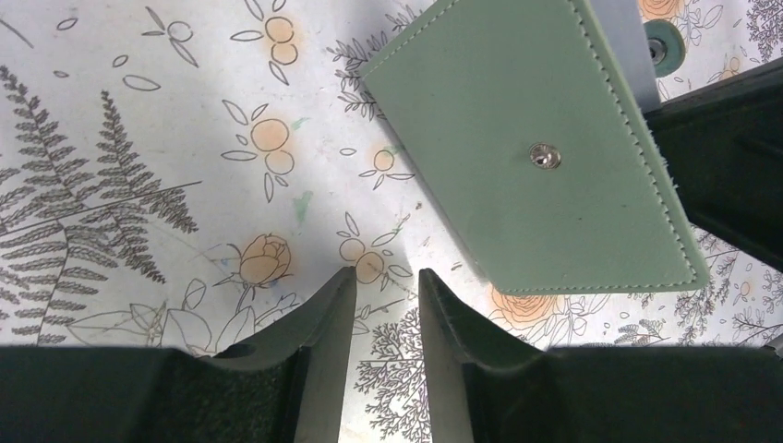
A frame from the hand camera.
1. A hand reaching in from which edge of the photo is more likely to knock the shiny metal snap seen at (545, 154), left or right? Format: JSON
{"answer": "right"}
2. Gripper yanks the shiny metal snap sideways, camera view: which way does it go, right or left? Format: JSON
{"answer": "left"}
